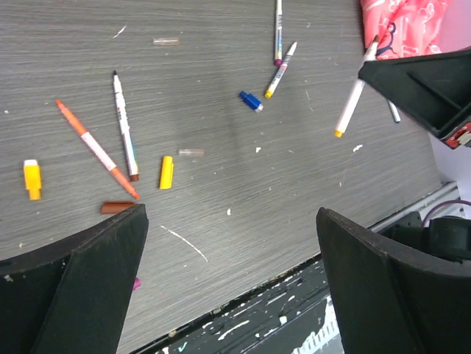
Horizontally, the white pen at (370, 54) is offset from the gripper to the right.
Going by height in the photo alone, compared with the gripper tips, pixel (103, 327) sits lower.
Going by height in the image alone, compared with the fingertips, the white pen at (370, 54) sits higher.
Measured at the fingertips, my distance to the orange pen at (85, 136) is 243 mm.
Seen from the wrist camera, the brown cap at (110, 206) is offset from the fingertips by 137 mm left.
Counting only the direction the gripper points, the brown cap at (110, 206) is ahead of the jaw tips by 96 mm.
